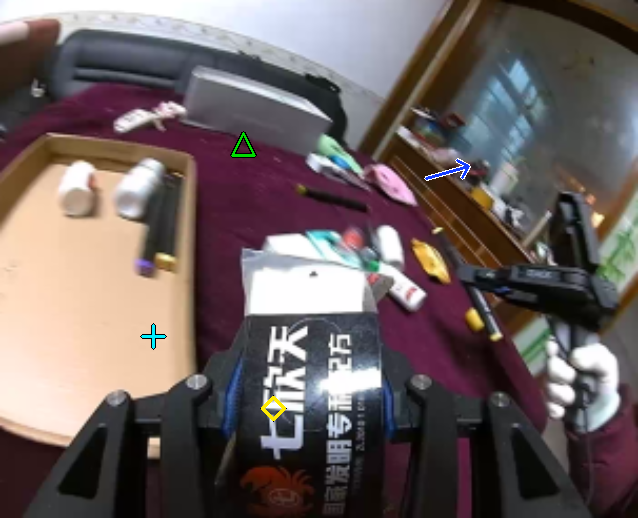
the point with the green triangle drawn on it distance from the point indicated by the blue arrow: 111 cm
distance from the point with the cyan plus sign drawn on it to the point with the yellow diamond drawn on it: 13 cm
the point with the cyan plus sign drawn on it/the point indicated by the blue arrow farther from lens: The point indicated by the blue arrow
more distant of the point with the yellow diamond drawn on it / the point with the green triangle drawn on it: The point with the green triangle drawn on it
